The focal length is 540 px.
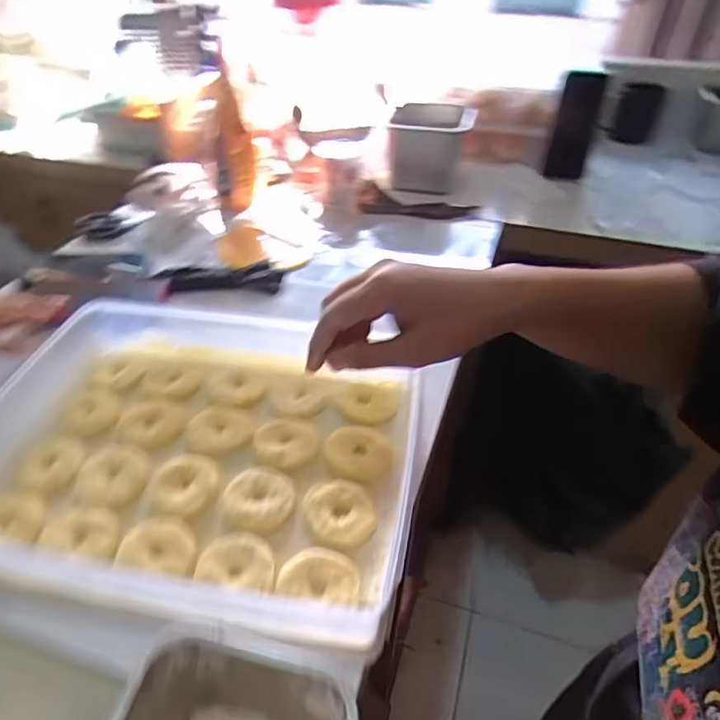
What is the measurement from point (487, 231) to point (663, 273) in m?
0.510

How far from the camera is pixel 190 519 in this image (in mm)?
420

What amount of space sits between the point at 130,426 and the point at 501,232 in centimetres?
60.7

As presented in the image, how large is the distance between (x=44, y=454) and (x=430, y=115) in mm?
815

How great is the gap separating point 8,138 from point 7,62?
22.6 centimetres

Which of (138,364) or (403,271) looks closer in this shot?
(403,271)

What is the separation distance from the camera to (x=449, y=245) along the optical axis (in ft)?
2.895

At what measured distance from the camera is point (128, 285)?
27.59 inches

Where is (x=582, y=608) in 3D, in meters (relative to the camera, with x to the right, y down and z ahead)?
(0.474, 0.532, 1.173)

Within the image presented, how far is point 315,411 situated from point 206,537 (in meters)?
0.160

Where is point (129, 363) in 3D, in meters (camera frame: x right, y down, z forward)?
(-0.247, 0.004, 0.563)

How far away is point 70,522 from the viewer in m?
0.414

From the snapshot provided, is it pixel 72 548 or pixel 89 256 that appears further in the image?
pixel 89 256

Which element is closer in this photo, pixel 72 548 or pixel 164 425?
pixel 72 548

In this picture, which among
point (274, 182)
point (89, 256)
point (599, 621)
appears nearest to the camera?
point (89, 256)

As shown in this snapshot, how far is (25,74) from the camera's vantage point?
128.7 centimetres

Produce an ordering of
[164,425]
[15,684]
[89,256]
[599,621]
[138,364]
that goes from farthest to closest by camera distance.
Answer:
[599,621], [89,256], [138,364], [164,425], [15,684]

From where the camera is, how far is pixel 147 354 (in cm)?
57.2

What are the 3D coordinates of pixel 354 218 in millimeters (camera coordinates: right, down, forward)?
(-11, -222, 861)

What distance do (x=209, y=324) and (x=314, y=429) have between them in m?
0.163

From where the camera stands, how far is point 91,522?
415 mm

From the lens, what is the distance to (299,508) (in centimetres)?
43.4

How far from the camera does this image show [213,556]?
39.8cm
